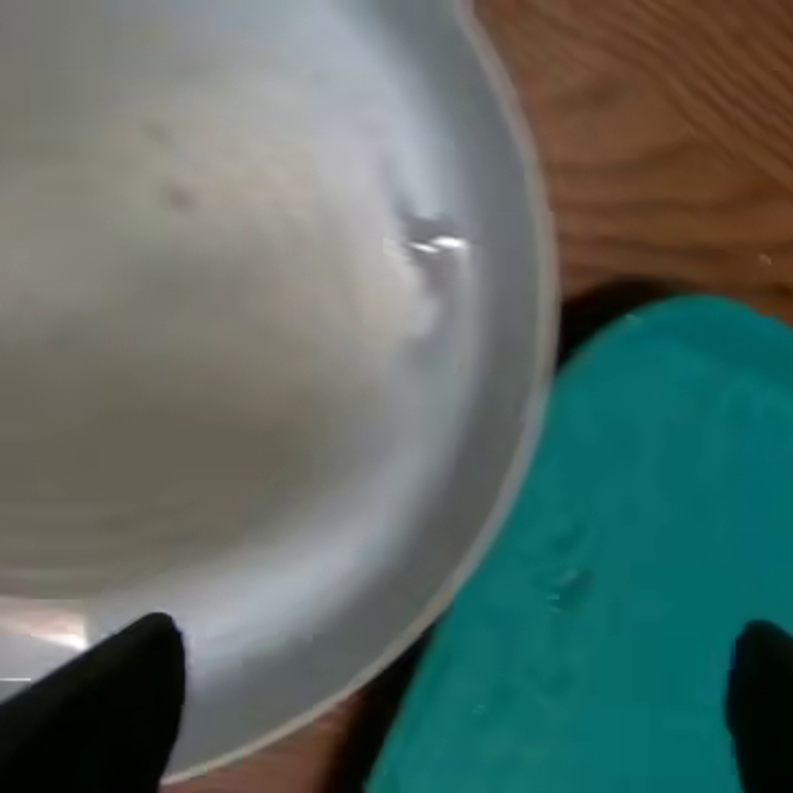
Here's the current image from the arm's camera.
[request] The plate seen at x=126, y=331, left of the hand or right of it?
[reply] left
